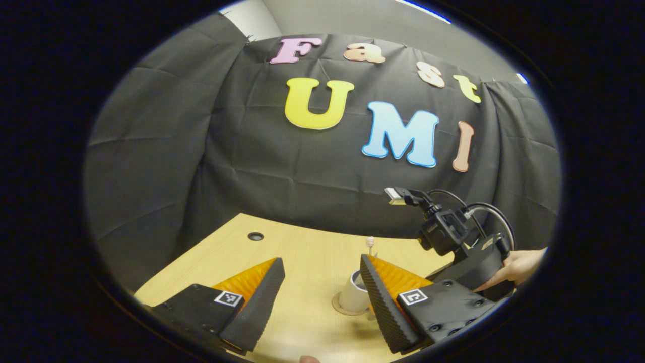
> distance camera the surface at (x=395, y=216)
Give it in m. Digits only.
0.798
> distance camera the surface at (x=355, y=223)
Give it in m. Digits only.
0.830
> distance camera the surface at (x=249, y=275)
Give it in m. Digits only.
0.101
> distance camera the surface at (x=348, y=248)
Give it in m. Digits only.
0.572
